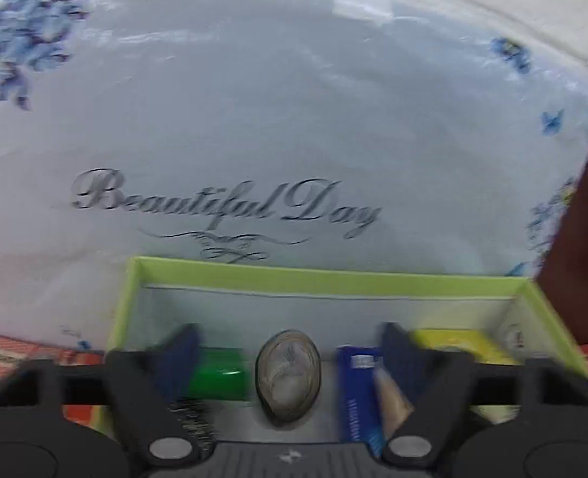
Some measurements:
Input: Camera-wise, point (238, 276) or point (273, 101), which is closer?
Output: point (273, 101)
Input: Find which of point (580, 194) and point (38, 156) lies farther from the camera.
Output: point (580, 194)
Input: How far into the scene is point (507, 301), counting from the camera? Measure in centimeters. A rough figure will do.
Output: 27 centimetres
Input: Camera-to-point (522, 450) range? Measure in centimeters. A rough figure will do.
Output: 5 centimetres
